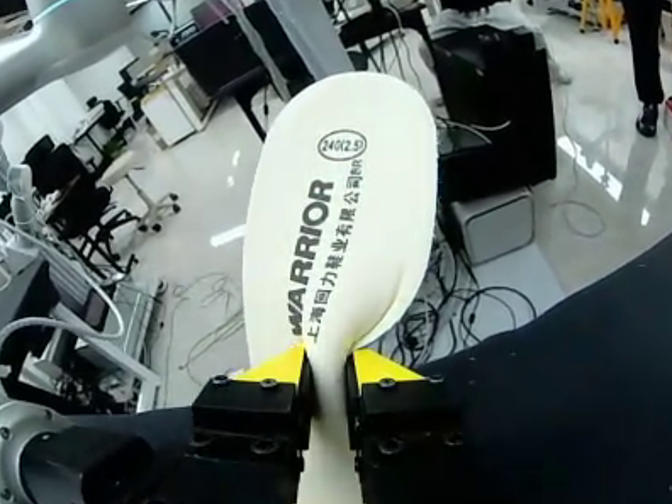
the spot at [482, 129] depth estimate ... 1.11 m
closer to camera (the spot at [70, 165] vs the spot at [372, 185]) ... the spot at [372, 185]
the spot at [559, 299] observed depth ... 0.90 m
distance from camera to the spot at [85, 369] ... 1.46 m
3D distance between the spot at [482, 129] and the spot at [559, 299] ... 0.62 m
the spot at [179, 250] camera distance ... 2.07 m
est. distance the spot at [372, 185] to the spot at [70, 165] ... 2.67 m
